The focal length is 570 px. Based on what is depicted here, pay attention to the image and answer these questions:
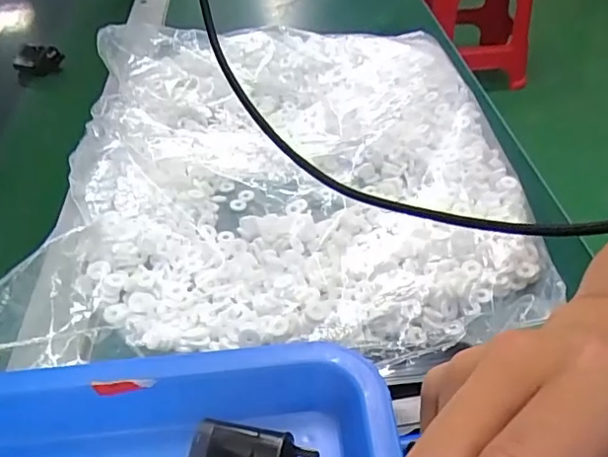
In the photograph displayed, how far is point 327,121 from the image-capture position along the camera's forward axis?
1.620ft

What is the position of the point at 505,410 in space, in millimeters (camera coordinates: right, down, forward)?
(52, 47, 143)

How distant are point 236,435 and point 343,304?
0.433 feet

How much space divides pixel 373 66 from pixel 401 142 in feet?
0.362

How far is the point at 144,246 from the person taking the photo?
0.397 metres

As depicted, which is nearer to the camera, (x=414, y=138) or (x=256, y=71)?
(x=414, y=138)

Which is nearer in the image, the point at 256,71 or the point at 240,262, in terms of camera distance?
the point at 240,262

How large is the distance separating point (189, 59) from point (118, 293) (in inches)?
10.59

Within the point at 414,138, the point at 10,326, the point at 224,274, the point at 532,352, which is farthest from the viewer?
the point at 414,138

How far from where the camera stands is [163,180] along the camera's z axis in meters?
0.453

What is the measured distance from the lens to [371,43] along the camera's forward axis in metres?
0.572

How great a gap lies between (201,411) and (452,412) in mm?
160

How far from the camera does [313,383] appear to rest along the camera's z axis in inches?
10.60

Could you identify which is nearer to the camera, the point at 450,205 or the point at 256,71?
the point at 450,205

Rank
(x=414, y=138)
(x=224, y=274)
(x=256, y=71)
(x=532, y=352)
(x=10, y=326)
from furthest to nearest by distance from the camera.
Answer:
1. (x=256, y=71)
2. (x=414, y=138)
3. (x=224, y=274)
4. (x=10, y=326)
5. (x=532, y=352)

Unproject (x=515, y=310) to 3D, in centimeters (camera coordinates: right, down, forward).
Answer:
(13.1, 5.1, 34.8)

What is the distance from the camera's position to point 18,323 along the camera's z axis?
339 millimetres

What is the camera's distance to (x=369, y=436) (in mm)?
241

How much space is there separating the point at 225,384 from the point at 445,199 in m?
0.223

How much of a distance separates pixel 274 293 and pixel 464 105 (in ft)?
0.884

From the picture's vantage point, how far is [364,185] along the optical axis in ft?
1.548

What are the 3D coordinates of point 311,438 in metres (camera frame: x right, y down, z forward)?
(0.004, 0.102, 0.268)

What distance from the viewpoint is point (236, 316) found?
0.355 m
